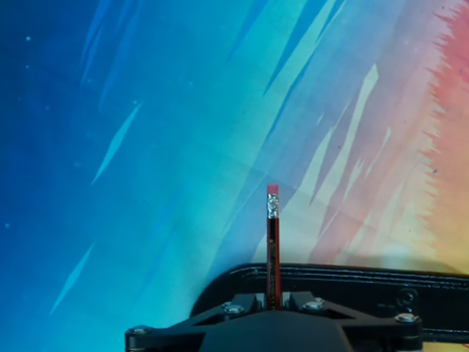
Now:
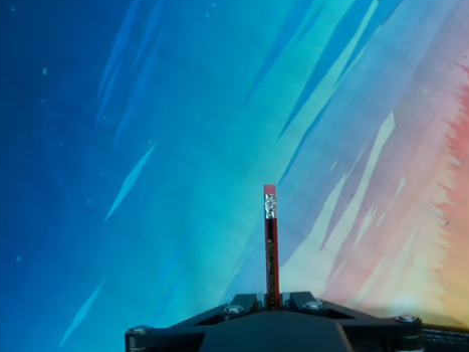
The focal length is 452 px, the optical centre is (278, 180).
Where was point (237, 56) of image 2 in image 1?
[219, 15]
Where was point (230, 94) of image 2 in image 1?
[213, 52]
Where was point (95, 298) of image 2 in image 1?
[86, 262]
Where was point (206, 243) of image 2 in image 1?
[196, 203]
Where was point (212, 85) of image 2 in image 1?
[195, 45]
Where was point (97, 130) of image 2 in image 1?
[82, 93]
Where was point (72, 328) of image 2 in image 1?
[64, 294]
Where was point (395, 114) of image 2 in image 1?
[378, 66]
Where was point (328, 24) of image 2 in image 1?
out of view
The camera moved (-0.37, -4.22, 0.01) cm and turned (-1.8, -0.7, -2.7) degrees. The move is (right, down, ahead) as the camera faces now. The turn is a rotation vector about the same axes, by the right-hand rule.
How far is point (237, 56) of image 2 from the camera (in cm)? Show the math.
Match in image 1: (219, 15)
Lens distortion: small
Corrected for the turn = (219, 15) rotated by (1.8, 0.7, 2.7) degrees = (232, -4)
Shift in y = -4 − 56 = -60 px
Pixels from centre = -4 − 180 = -184 px
Depth = (focal length × move down − pixels from centre × move ahead) ÷ shift = (452 × (-4.22) − (-184) × 0.01) ÷ (-60) = (-1907.44 − (-1.84)) ÷ (-60) = -1905.6 ÷ (-60) = 31.8 cm
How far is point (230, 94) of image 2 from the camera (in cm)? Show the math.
Match in image 1: (213, 52)
Lens distortion: small
Corrected for the turn = (213, 52) rotated by (1.8, 0.7, 2.7) degrees = (225, 34)
Shift in y = 34 − 94 = -60 px
Pixels from centre = 34 − 180 = -146 px
Depth = (focal length × move down − pixels from centre × move ahead) ÷ shift = (452 × (-4.22) − (-146) × 0.01) ÷ (-60) = (-1907.44 − (-1.46)) ÷ (-60) = -1905.98 ÷ (-60) = 31.8 cm
